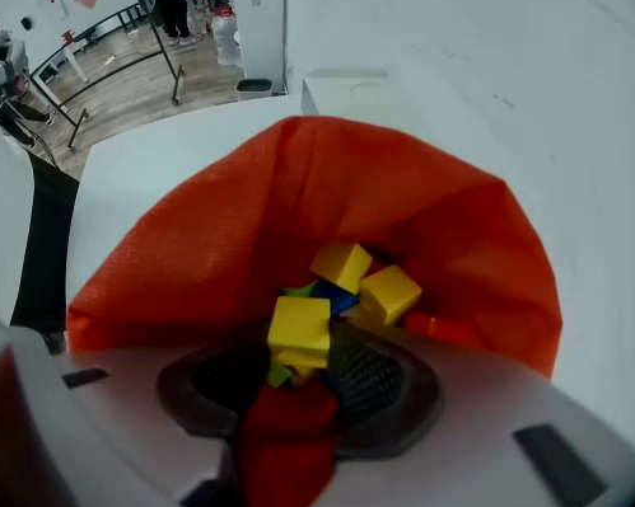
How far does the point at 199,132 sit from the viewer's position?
0.763 feet

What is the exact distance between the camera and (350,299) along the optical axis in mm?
136

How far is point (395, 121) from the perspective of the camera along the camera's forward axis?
0.616 feet

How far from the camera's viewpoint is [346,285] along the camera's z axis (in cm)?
12.9

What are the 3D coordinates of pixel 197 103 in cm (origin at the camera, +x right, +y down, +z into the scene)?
(-88.5, -110.2, 100.0)

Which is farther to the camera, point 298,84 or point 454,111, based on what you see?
point 298,84

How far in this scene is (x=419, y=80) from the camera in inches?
6.43

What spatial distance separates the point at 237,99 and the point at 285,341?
157.2cm

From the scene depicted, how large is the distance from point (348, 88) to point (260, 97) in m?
1.149

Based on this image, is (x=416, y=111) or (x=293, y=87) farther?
(x=293, y=87)

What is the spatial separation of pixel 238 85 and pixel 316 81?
1.232 metres

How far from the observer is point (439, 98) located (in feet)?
0.494

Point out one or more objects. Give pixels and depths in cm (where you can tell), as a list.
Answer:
- container (210, 244)
- yellow block (300, 332): 10.7 cm

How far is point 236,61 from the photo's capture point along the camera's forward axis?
1.065 meters

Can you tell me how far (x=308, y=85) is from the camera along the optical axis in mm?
190

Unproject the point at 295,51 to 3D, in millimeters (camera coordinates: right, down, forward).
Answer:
(-80, -941, 603)

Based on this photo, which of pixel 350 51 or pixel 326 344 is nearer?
pixel 326 344

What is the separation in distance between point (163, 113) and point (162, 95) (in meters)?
0.282
